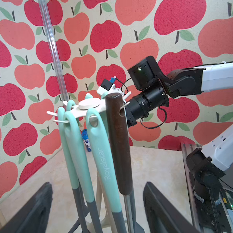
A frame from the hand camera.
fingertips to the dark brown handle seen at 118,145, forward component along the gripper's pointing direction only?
~0.04 m.

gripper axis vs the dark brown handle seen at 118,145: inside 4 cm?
Yep.

